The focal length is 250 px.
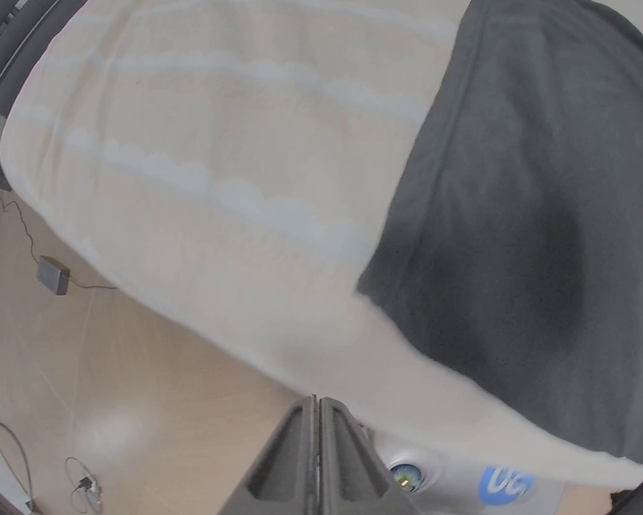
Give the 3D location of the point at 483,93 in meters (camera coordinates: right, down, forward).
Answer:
(0.084, -0.087, 0.105)

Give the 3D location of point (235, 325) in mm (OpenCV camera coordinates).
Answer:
(-41, 32, 113)

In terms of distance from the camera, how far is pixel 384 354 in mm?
99

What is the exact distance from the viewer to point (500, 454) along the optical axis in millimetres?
88

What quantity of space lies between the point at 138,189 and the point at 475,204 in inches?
6.83

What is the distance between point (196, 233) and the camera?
116 millimetres

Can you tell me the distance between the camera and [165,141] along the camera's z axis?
0.406 ft

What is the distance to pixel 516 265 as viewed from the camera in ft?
0.297

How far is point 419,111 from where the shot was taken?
11.0 cm

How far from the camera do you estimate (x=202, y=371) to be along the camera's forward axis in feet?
1.777

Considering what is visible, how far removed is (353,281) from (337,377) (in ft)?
0.138

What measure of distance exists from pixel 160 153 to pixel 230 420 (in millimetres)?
616

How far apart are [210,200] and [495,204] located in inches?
5.14

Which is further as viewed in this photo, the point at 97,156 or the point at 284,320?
the point at 97,156

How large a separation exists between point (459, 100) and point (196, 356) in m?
0.662

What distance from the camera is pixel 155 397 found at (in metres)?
0.553

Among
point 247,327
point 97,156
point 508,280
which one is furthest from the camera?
point 97,156

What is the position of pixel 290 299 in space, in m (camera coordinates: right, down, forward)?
(-0.013, 0.018, 0.107)

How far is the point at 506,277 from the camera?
0.299 ft

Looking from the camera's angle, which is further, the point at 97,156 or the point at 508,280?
the point at 97,156

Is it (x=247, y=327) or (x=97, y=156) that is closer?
(x=247, y=327)

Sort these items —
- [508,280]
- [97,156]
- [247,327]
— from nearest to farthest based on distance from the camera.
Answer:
[508,280] < [247,327] < [97,156]

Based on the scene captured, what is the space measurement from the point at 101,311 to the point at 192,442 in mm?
478
